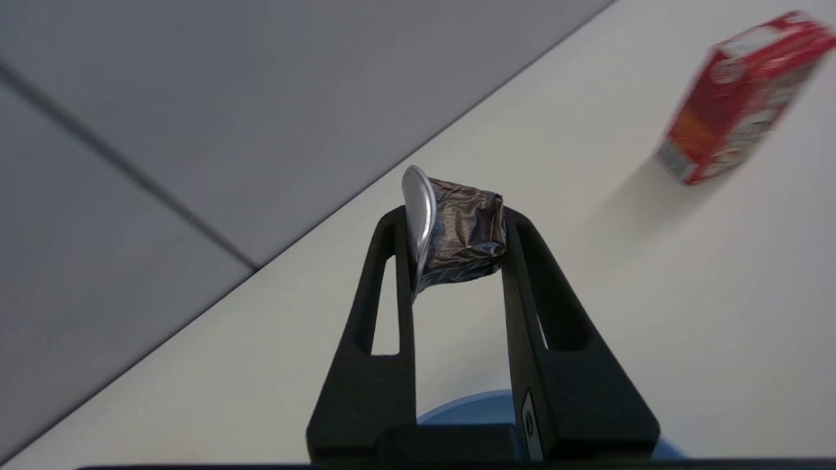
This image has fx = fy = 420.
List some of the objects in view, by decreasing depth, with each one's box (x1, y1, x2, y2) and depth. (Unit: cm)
- blue plate: [418, 390, 687, 460]; 20.9 cm
- red carton box: [656, 11, 836, 185]; 20.5 cm

